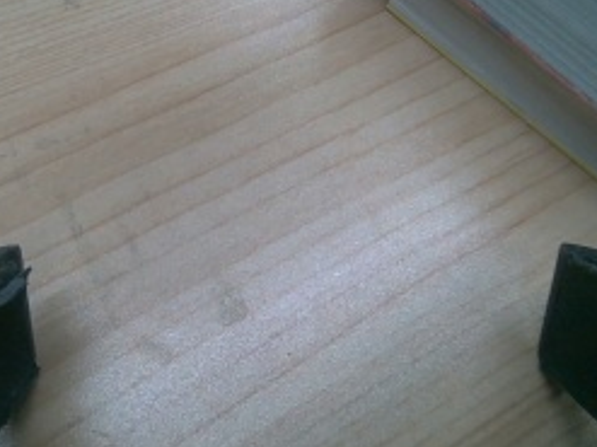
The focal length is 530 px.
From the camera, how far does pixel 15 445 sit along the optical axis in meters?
0.09

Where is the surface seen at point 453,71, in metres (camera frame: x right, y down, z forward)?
(0.037, -0.037, 0.135)

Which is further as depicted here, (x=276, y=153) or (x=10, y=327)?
(x=276, y=153)

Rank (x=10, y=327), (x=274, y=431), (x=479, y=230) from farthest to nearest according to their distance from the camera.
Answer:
(x=479, y=230) → (x=274, y=431) → (x=10, y=327)

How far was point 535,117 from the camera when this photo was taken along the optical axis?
0.416 feet

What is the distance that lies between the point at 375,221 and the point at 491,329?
0.03 m

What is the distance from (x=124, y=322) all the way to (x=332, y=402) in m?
0.04

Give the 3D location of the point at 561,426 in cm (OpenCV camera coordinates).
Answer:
(4.6, 3.6, 9.8)

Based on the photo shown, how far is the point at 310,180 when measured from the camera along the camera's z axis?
11.6 centimetres

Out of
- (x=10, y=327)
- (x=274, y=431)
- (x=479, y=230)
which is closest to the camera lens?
(x=10, y=327)

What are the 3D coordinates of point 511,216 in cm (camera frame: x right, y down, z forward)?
(4.4, -0.1, 11.7)

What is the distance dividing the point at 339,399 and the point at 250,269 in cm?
3.0

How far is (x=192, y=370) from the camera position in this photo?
0.10 m

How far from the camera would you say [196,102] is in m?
0.12

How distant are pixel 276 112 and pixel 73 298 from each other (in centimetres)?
6.2

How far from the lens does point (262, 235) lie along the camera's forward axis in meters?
0.11

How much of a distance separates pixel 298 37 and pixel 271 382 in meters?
0.09

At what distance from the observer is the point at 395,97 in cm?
12.9

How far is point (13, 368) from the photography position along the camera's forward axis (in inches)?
2.85

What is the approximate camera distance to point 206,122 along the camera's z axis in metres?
0.12

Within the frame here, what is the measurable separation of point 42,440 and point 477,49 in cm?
12.4

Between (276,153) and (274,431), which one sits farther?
(276,153)
